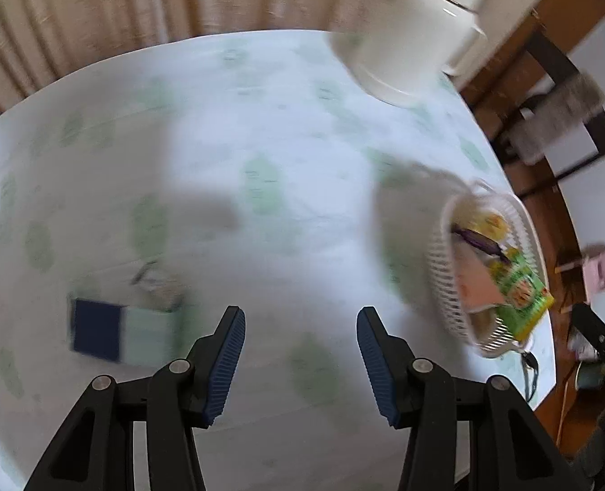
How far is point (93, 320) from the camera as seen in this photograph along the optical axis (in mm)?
193

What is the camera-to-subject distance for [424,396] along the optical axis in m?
0.06

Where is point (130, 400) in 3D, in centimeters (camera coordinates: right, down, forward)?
(-5.2, 4.7, 6.2)

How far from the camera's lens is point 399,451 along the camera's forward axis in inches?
8.90

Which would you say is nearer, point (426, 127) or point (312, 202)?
point (312, 202)

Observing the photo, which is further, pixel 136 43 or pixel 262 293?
pixel 136 43

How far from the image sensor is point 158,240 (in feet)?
0.79

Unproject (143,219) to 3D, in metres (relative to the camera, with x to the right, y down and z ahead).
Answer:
(-0.158, -0.025, 0.241)

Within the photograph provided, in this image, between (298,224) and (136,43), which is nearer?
(298,224)

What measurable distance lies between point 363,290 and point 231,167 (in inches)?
7.24

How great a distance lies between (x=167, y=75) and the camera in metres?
0.29

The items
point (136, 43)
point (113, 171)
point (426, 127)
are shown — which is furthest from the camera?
point (136, 43)

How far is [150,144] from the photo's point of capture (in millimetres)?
262

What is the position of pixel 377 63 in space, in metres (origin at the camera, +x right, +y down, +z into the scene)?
(0.100, -0.241, 0.299)

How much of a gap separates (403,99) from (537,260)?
281 mm

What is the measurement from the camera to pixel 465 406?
6.2 centimetres

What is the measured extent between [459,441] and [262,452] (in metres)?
0.24

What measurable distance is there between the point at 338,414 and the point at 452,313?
0.475 feet

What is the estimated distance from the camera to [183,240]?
0.24 meters

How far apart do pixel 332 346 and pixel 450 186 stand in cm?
25.6

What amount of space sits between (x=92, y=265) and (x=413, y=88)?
446 millimetres

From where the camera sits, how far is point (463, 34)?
21.9 cm

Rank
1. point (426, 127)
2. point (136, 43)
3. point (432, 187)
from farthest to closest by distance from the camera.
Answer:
point (136, 43) > point (426, 127) > point (432, 187)
